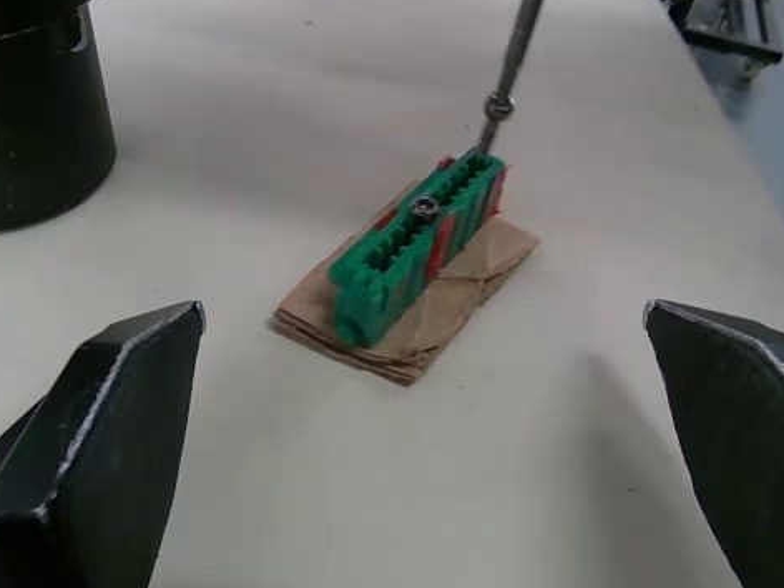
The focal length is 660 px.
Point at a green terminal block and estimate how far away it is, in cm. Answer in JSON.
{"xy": [384, 271], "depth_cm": 10.7}
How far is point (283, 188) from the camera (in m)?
0.134
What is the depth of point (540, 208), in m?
0.135
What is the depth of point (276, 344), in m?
0.105
